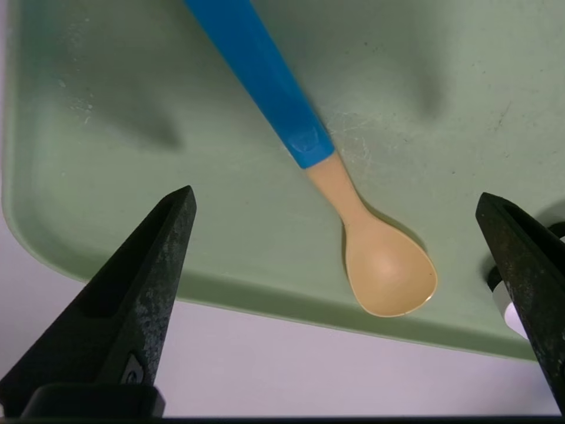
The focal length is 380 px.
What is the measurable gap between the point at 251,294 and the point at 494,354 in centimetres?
17.3

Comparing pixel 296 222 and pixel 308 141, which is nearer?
pixel 308 141

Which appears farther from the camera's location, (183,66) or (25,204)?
(25,204)

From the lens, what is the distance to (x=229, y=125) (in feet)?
0.451

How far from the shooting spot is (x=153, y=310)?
0.292 ft

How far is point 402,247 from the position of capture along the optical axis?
7.02 inches

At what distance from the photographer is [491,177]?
16.4 centimetres

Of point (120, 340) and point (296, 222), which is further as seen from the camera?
point (296, 222)

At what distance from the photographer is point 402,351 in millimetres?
244

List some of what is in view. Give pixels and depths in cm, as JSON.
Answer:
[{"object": "green tray", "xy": [105, 146], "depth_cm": 13.7}]

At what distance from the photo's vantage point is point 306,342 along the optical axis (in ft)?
0.740

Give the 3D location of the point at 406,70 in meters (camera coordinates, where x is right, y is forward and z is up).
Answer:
(0.044, 0.132, 0.050)

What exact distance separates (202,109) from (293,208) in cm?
5.6

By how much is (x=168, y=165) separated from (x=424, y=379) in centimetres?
24.0

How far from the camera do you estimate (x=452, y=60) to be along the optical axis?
131 mm

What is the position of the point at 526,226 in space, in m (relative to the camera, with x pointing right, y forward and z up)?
(0.064, 0.094, -0.004)

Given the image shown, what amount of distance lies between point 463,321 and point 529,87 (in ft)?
0.490

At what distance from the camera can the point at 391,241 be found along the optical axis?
17.6 cm
